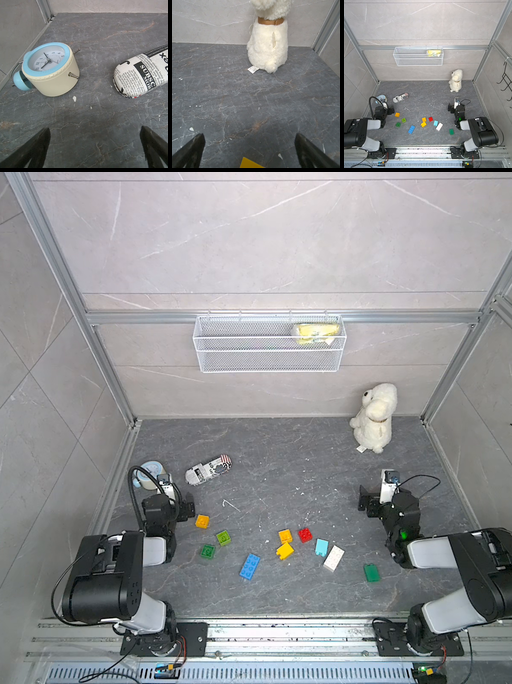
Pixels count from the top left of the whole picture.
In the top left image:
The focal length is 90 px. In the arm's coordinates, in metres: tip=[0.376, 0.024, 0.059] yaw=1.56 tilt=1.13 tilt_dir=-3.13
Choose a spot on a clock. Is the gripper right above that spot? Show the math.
Clock: pixel (49, 68)
Where the gripper would land: (96, 140)
Gap right in the picture ≈ -0.073 m
Gap up in the picture ≈ 0.086 m
Picture right, in the arm's axes = (cos(yaw), sin(yaw)) = (cos(1.56), sin(1.56)) = (0.011, 1.000)
Picture up, in the arm's axes = (-sin(yaw), cos(yaw)) = (-1.000, 0.011)
Move = gap right × picture right + gap up × picture up = -0.073 × (0.011, 1.000) + 0.086 × (-1.000, 0.011) = (-0.087, -0.072) m
Target = tip + move = (0.376, 0.024) + (-0.087, -0.072) = (0.289, -0.048) m
Length of the move = √((-0.087)² + (-0.072)²) = 0.113 m
Lined up (within 0.02 m)? 0.113 ≥ 0.02, so no
